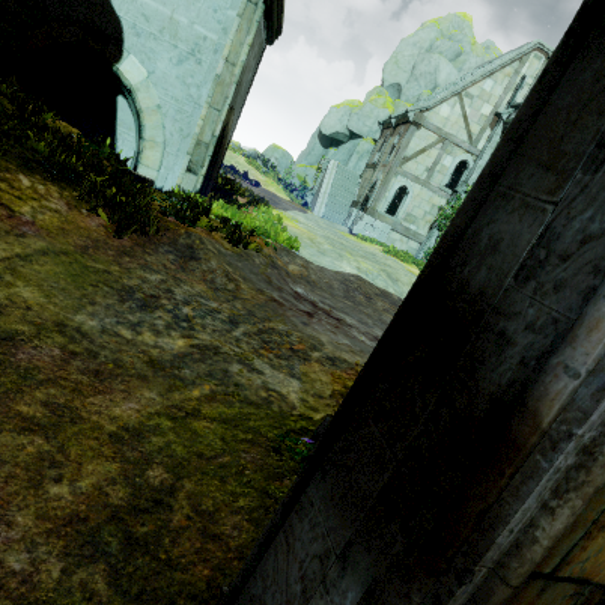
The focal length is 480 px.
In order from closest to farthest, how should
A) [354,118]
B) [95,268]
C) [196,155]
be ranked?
[95,268] → [196,155] → [354,118]

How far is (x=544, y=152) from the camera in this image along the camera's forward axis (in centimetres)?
126

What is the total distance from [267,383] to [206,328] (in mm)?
1195

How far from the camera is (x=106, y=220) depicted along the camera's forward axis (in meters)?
7.29

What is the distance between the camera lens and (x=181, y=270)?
24.6 feet

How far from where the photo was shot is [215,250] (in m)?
8.49

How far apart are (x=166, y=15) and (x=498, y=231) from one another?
10774mm

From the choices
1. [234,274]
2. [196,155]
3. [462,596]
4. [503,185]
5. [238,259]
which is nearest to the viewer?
[462,596]

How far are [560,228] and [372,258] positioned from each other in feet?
58.9

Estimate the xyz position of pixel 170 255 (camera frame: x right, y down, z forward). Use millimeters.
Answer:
(-2075, -702, 7709)

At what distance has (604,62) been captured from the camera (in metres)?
1.20

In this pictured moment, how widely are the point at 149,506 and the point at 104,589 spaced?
65 cm

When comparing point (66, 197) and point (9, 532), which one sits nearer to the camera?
point (9, 532)

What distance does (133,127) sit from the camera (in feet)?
35.8

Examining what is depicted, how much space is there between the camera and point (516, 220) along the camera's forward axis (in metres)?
1.26

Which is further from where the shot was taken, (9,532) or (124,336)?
(124,336)

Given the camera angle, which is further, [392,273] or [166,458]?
[392,273]

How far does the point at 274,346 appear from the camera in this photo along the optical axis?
6164 mm

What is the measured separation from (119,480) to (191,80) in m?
9.28

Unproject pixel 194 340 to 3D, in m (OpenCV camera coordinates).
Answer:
(-1.21, 0.45, 5.37)

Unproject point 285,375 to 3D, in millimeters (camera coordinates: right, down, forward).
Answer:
(-202, 854, 5436)

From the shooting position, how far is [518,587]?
1062 mm

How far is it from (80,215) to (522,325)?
23.3ft
